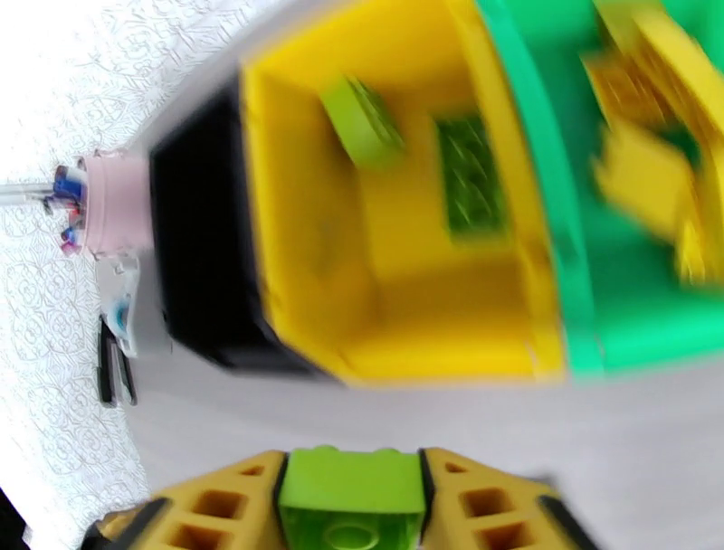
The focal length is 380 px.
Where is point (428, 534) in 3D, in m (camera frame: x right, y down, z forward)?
(0.015, 0.057, 0.070)

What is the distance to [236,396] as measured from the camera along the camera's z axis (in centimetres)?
33.0

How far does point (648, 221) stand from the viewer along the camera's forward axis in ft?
0.382

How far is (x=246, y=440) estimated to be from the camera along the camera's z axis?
0.331 metres

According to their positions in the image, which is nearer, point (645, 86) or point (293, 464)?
point (293, 464)

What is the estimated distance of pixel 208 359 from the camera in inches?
10.09

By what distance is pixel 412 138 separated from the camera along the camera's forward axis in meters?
0.203

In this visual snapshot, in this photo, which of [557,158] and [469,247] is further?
[469,247]

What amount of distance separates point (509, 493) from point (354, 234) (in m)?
0.166

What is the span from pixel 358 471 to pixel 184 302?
20.9cm

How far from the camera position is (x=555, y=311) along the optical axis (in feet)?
0.352

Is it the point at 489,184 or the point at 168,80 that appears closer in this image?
the point at 489,184

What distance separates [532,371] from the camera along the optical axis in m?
0.145

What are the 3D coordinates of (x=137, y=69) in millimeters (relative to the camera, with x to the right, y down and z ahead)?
(-251, -236, 320)

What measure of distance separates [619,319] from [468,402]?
10.5 cm

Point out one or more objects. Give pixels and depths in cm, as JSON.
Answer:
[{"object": "green bin", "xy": [579, 271], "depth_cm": 9.8}, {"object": "light green brick", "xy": [353, 484], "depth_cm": 7.6}, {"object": "yellow bin", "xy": [407, 253], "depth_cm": 21.2}]

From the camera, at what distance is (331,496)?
0.239 feet

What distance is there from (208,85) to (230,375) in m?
0.284
